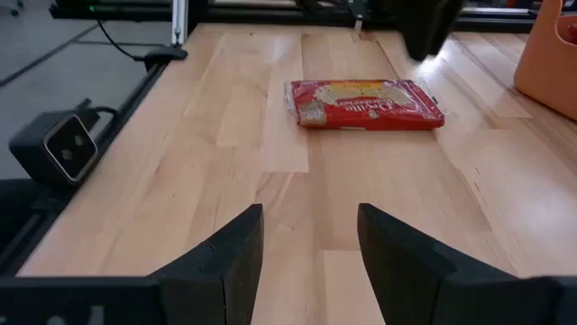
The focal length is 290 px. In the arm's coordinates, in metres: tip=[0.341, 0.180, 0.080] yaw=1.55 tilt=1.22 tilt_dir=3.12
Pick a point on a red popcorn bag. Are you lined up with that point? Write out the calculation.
Red popcorn bag: at (331, 104)
Where the gripper would land if it went straight down: (302, 318)
Error right in the image ≈ 0.039 m
Error up in the image ≈ 0.216 m
Image right, in the arm's axes = (cos(yaw), sin(yaw)) = (cos(1.55), sin(1.55)) = (0.021, 1.000)
Image up, in the arm's axes = (-sin(yaw), cos(yaw)) = (-1.000, 0.021)
Move = error right × image right + error up × image up = 0.039 × (0.021, 1.000) + 0.216 × (-1.000, 0.021) = (-0.215, 0.044) m
Goal = tip + move = (0.341, 0.180) + (-0.215, 0.044) = (0.126, 0.224) m
Distance to move = √((-0.215)² + 0.044²) = 0.219 m
Lined up (within 0.02 m)? 0.219 ≥ 0.02, so no
